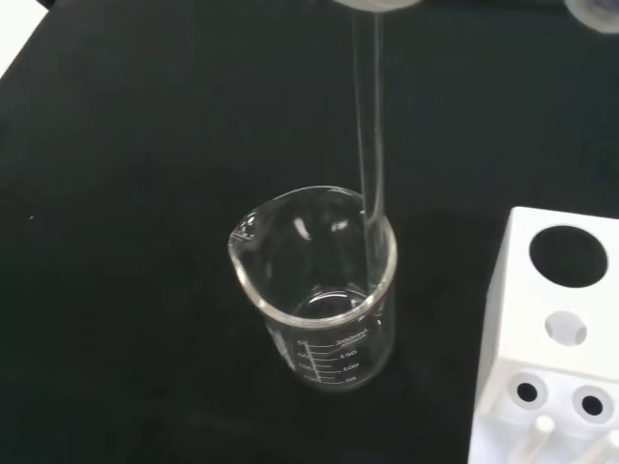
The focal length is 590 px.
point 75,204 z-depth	40.5 centimetres
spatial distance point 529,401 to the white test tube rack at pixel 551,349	8.5 centimetres
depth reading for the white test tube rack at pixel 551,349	22.4 centimetres
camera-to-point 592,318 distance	22.9 centimetres
